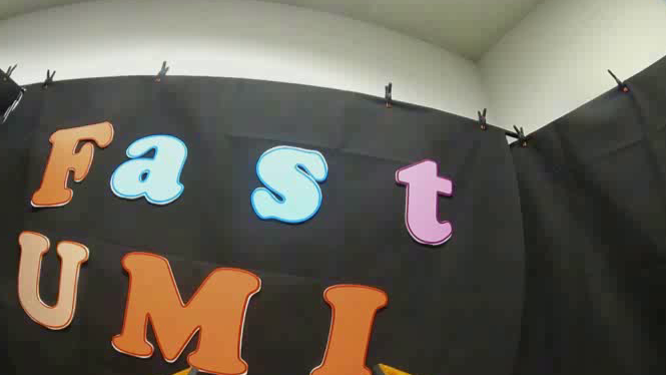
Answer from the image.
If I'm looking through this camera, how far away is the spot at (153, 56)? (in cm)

roughly 129.0 cm

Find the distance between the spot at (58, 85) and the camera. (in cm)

roughly 99.0 cm

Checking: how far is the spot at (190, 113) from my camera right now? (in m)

roughly 0.987 m

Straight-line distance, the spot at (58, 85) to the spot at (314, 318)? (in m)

roughly 1.470 m

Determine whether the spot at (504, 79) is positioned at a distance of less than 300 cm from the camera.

yes

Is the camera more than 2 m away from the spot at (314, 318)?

no

